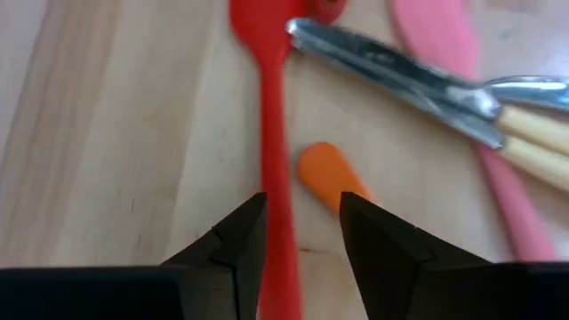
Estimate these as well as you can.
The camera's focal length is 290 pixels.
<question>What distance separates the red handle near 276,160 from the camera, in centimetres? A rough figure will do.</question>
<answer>About 13 centimetres</answer>
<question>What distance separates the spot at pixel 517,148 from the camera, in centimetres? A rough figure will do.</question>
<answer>About 14 centimetres</answer>
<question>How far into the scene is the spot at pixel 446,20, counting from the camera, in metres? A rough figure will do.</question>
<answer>About 0.15 metres</answer>
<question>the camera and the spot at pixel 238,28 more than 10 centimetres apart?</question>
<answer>Yes</answer>
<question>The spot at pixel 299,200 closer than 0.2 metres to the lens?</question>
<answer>Yes</answer>
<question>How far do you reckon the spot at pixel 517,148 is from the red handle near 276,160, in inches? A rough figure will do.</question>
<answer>About 5 inches</answer>
